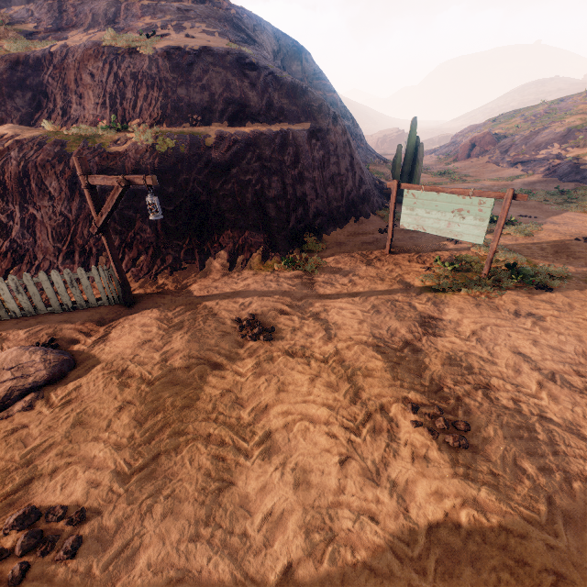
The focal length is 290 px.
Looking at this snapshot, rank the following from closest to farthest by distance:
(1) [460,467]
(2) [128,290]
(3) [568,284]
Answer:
(1) [460,467] < (2) [128,290] < (3) [568,284]

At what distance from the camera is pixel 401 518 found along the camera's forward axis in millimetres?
2947

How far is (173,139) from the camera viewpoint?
366 inches

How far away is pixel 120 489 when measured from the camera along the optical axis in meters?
3.27

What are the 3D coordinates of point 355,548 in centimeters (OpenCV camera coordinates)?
(58, 240, 275)

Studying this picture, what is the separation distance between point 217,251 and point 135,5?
63.6ft

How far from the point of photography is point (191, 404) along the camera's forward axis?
433 cm

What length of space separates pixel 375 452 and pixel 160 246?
7.35 m

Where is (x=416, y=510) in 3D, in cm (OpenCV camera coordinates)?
(126, 221, 299)

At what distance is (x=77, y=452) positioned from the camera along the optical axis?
12.2 ft

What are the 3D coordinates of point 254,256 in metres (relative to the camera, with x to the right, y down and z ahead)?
(-1.15, -1.09, 8.63)

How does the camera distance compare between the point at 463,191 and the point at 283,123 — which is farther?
the point at 283,123

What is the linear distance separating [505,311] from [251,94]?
12.4 metres

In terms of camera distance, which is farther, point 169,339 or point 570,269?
point 570,269

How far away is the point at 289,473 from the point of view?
3359 millimetres

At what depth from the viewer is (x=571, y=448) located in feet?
11.8

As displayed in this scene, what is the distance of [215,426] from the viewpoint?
13.0 ft

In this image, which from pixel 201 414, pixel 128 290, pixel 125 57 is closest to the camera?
pixel 201 414

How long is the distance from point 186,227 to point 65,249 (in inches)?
122

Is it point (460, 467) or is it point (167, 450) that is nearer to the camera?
point (460, 467)

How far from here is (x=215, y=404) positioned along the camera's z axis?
431 centimetres

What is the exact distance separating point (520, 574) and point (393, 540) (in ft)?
3.46

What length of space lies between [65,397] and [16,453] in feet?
2.89
